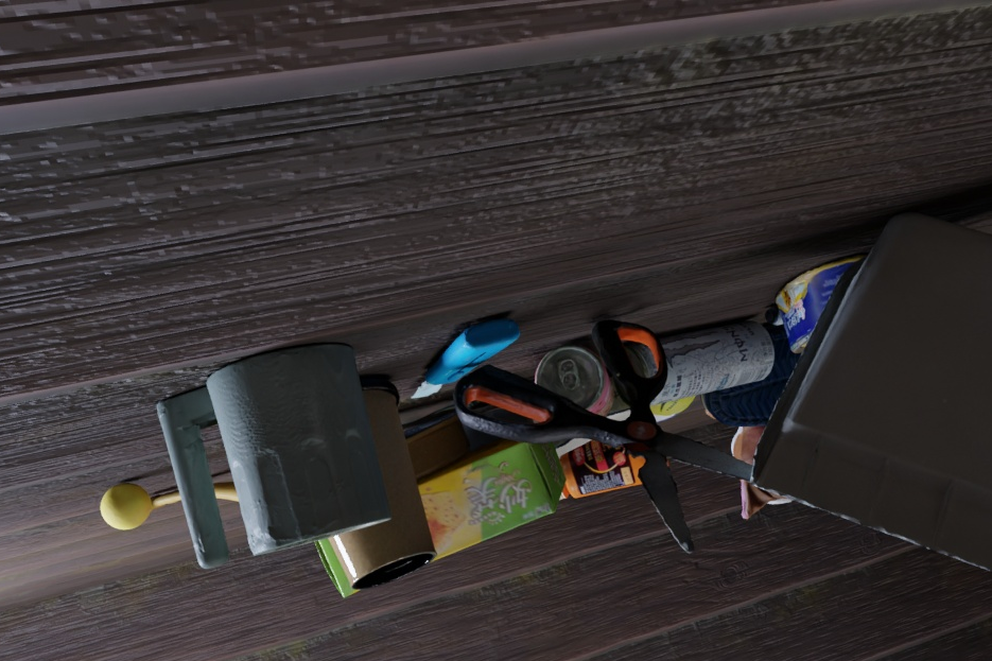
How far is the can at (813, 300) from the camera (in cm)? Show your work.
Edges: (856, 256), (794, 353)
Physical size ≈ 9.5 cm
Size in pixels = √((856 − 794)² + (353 − 256)²) = 115 px
Focal length ≈ 970 px
Distance = focal length × physical size ÷ size in pixels = 970 × 9.5 ÷ 115 = 80.1 cm
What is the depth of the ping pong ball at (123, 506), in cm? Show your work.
Edges: (99, 506), (154, 506)
Physical size ≈ 4.8 cm
Size in pixels = 154 − 99 = 55 px
Distance = focal length × physical size ÷ size in pixels = 970 × 4.8 ÷ 55 = 84.7 cm
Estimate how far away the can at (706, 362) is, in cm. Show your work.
Edges: (653, 402), (767, 330)
Physical size ≈ 12.3 cm
Size in pixels = √((767 − 653)² + (402 − 330)²) = 135 px
Distance = focal length × physical size ÷ size in pixels = 970 × 12.3 ÷ 135 = 88.4 cm
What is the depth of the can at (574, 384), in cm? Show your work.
Edges: (537, 364), (614, 403)
Physical size ≈ 7.3 cm
Size in pixels = √((614 − 537)² + (403 − 364)²) = 86 px
Distance = focal length × physical size ÷ size in pixels = 970 × 7.3 ÷ 86 = 82.3 cm
